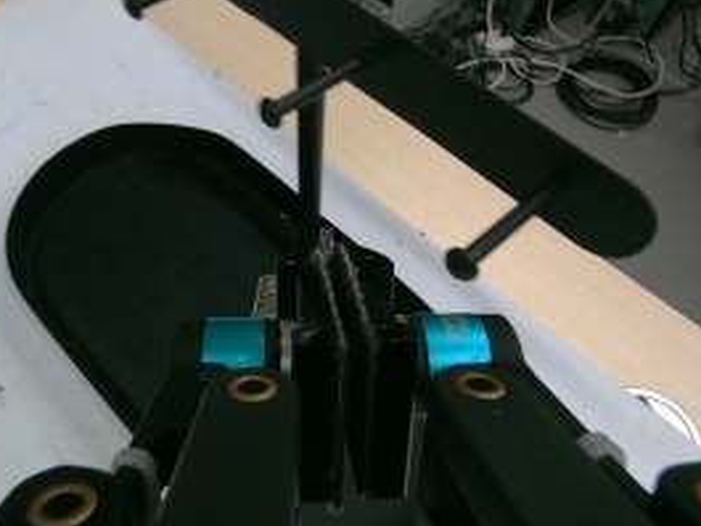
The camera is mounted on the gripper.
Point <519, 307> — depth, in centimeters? 35.1 cm or so.
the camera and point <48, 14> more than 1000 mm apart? nope
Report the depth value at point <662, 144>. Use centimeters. It's roughly 143.0 cm from the lens.
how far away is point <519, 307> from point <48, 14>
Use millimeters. It's about 414 mm.
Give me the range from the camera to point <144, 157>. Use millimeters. It's about 368 mm away.
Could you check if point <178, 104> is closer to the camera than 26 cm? nope
